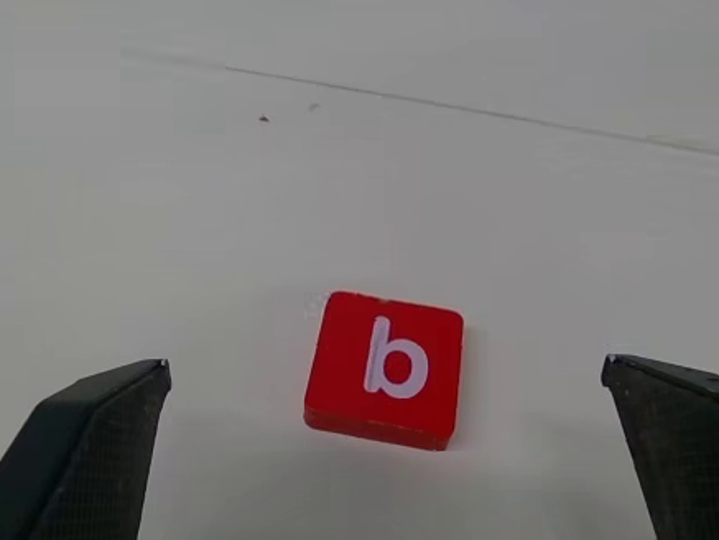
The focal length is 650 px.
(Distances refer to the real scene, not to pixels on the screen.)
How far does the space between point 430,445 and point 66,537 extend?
0.093m

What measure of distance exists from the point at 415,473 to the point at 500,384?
0.032 metres

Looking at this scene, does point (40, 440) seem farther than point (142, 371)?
No

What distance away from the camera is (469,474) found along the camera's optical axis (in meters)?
0.141

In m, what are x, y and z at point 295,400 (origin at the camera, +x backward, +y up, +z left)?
(-0.148, -0.030, 0.015)

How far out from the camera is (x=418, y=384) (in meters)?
0.143

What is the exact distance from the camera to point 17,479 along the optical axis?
0.203ft

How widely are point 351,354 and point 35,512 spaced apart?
9.2 cm

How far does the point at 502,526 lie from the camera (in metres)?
0.132

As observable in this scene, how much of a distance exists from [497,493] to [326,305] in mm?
56

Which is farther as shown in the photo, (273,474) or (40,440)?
(273,474)

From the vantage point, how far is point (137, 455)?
84mm

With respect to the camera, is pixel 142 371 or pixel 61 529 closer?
pixel 61 529

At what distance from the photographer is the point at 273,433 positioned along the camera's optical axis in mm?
141

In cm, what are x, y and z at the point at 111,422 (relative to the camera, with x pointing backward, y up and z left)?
(-7.5, -1.8, 3.0)

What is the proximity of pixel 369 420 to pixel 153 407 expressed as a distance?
56 millimetres

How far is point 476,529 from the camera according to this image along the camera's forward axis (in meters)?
0.131

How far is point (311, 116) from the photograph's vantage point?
21.2 cm

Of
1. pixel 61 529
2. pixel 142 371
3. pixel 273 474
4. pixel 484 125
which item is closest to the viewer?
pixel 61 529

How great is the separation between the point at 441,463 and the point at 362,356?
29mm

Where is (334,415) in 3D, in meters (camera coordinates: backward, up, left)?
(-0.137, -0.031, 0.005)

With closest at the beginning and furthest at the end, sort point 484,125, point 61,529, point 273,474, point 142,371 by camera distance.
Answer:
point 61,529 → point 142,371 → point 273,474 → point 484,125

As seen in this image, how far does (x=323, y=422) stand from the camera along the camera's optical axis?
141 millimetres
